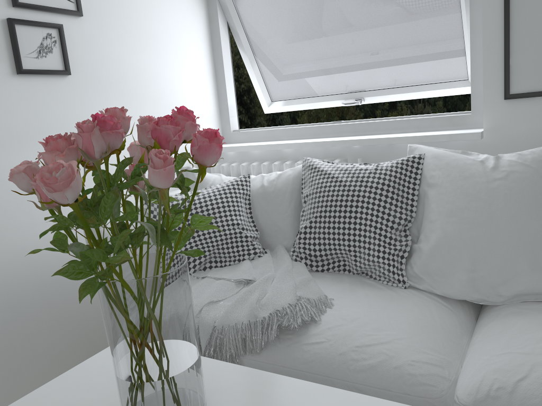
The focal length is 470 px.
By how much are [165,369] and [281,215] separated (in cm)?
118

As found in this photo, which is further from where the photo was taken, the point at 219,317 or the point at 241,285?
the point at 241,285

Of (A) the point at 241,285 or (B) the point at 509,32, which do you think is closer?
(A) the point at 241,285

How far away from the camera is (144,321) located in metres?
0.81

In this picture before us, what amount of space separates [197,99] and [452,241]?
1602mm

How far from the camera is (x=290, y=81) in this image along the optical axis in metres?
2.82

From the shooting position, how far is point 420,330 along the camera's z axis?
4.34 feet

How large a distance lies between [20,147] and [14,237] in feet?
1.08

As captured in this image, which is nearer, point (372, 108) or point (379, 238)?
point (379, 238)

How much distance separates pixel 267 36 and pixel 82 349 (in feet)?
6.17

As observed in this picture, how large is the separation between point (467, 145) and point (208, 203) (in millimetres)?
1102

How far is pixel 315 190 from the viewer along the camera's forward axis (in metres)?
1.86

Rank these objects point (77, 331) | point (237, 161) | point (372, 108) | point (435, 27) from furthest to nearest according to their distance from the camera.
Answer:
point (372, 108), point (237, 161), point (435, 27), point (77, 331)

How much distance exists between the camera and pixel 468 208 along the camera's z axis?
1.52 meters

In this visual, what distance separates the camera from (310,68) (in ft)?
8.87

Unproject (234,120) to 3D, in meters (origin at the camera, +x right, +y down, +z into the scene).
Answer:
(-0.21, -0.48, 2.75)

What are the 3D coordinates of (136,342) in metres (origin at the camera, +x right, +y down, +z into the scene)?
(-0.23, 0.24, 0.82)

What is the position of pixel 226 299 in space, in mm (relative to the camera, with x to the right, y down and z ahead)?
(-149, 326, 1584)

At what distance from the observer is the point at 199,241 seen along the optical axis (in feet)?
5.99

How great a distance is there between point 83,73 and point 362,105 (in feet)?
17.0

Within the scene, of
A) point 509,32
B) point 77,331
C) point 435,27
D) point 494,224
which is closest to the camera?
point 494,224

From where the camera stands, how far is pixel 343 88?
8.89 feet

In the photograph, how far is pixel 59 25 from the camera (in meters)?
1.83
